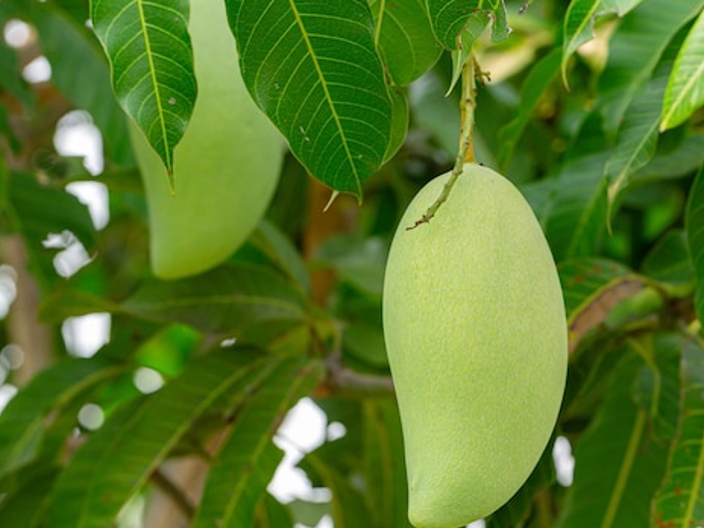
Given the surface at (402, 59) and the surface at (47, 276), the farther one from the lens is the surface at (47, 276).
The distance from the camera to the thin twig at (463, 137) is eighty-one centimetres.
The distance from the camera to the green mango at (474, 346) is seventy-six centimetres.
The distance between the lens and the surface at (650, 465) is one hundred thirteen centimetres.
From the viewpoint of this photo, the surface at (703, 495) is one hundred centimetres away.
